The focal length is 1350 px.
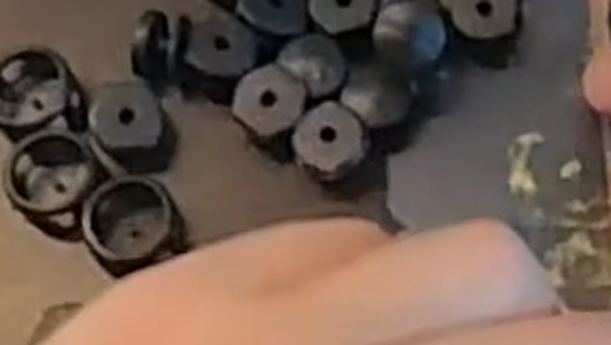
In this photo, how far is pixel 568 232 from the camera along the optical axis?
248mm

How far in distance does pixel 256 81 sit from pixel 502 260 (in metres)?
0.074

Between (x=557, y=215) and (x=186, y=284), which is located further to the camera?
(x=557, y=215)

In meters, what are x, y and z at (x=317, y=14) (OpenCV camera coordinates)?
(0.002, -0.030, 0.256)

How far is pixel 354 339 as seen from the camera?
0.182 m

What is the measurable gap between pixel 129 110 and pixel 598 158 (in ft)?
0.289

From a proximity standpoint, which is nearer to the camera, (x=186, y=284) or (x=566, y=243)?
(x=186, y=284)

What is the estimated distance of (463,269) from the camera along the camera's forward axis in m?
0.192

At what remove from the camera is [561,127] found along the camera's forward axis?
0.258 metres

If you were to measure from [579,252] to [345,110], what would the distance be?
50 mm

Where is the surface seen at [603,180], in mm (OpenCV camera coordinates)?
(55, 1, 252)

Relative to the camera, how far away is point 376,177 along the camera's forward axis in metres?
0.249

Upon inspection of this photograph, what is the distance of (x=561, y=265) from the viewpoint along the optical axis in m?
0.246

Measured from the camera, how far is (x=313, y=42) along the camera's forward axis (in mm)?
254

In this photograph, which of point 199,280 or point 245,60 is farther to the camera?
point 245,60

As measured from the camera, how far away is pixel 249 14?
25.6cm

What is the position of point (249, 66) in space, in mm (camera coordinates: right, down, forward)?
(-10, -20, 252)

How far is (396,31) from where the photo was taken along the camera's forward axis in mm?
245

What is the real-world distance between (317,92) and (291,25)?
1.5 centimetres

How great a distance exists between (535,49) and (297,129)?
0.052 metres

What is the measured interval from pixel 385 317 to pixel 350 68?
7.9 cm
